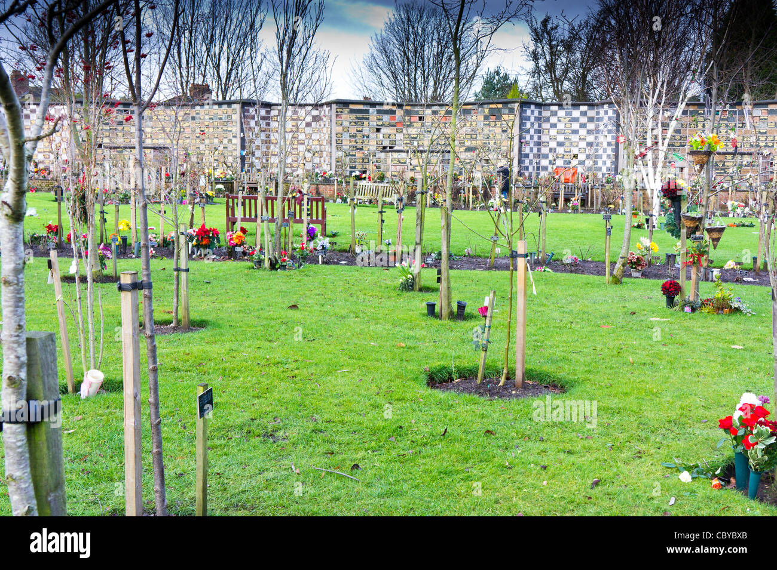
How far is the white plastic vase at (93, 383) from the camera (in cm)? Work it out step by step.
Endpoints: (92, 369), (83, 398)
True size ≈ 24.5 cm
Apparent size = √((92 - 83)² + (398 - 369)²) = 30 px
Focal length ≈ 640 px
Depth = focal length × true size / apparent size = 640 × 24.5 / 30 = 522.7 cm
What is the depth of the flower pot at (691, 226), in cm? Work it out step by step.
Endpoints: (687, 212), (687, 237)
True size ≈ 33.9 cm
Apparent size = 237 - 212 = 25 px
Depth = focal length × true size / apparent size = 640 × 33.9 / 25 = 867.8 cm
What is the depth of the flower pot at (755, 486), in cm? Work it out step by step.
Endpoints: (756, 471), (750, 498)
True size ≈ 15.7 cm
Apparent size = √((756 - 750)² + (498 - 471)²) = 28 px
Depth = focal length × true size / apparent size = 640 × 15.7 / 28 = 358.9 cm
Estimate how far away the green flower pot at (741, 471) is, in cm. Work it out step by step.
Endpoints: (741, 451), (742, 490)
True size ≈ 23.0 cm
Apparent size = √((742 - 741)² + (490 - 451)²) = 39 px
Depth = focal length × true size / apparent size = 640 × 23.0 / 39 = 377.4 cm
